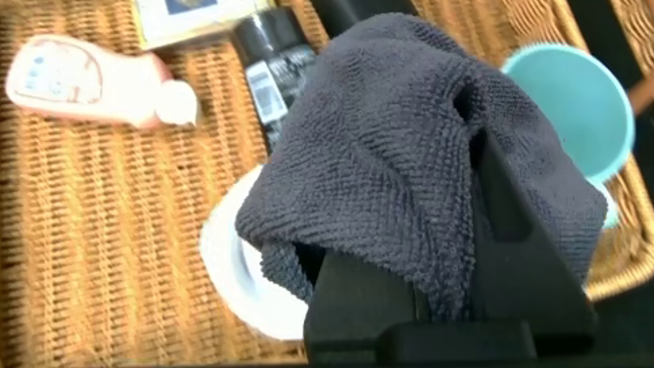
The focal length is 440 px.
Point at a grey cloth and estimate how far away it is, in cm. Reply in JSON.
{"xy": [361, 192], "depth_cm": 7.6}
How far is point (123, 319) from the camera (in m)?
0.270
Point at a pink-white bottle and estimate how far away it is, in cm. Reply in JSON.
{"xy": [73, 80], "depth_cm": 27.4}
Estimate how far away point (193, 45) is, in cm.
31.7
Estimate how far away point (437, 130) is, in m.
0.080
